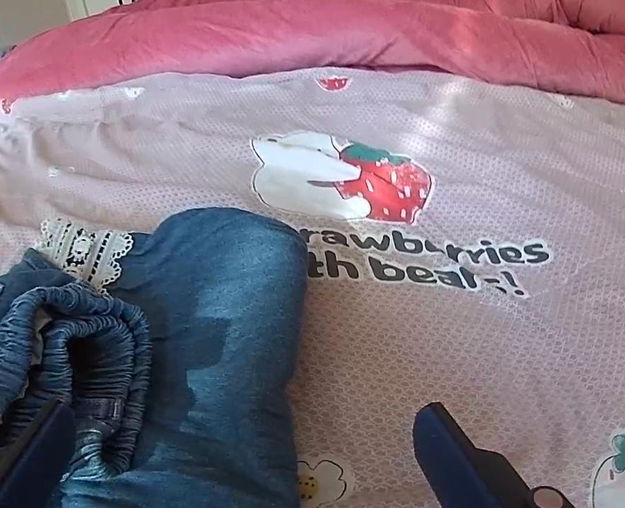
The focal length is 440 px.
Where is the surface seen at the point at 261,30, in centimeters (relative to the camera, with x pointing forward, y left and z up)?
(57.7, 6.4, 32.7)

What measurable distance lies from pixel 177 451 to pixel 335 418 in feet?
0.232

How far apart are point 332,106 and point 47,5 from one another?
312.7cm

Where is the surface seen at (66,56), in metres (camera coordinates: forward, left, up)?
(0.665, 0.443, 0.386)

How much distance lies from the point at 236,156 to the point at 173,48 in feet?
1.153

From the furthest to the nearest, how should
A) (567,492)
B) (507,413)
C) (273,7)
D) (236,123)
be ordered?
(273,7) → (236,123) → (507,413) → (567,492)

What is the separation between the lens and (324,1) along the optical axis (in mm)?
578

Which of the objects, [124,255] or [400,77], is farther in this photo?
[400,77]

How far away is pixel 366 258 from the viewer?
0.270 meters

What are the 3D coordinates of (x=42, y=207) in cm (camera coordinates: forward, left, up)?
(35.6, 25.3, 4.9)

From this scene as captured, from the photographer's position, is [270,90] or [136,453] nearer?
[136,453]

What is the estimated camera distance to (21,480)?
0.217ft

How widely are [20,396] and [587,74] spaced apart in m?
0.787

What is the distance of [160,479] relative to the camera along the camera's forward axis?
0.466ft

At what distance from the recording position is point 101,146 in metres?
0.443

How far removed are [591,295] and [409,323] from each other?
123 mm

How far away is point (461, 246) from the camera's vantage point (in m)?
0.277

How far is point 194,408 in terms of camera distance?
0.168m

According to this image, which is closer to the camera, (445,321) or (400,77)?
(445,321)

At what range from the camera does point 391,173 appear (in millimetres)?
344

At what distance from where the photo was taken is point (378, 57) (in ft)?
1.878

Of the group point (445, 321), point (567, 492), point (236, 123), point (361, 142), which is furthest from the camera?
point (236, 123)

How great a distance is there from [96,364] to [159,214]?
0.584 feet
